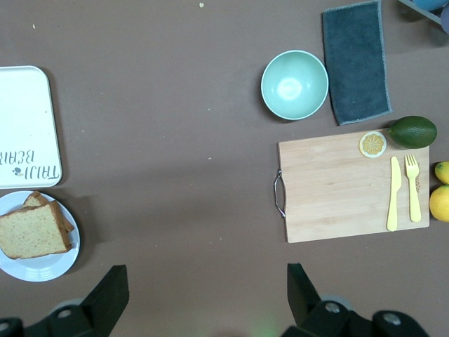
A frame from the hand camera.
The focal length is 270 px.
3 centimeters: is the lemon slice seen at (373,142) wider than that? Return JSON.
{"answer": true}

i need the depth for the lemon slice seen at (373,142)
In cm, please. Return JSON.
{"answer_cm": 59.1}

